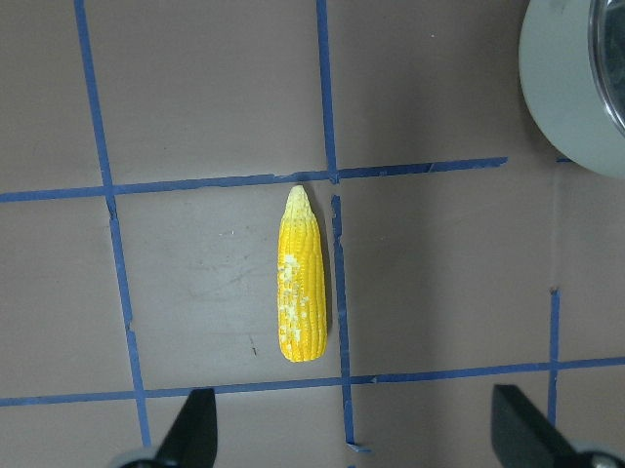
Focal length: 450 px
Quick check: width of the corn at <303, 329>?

approx. 5 cm

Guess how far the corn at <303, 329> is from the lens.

approx. 47 cm

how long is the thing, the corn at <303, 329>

approx. 19 cm

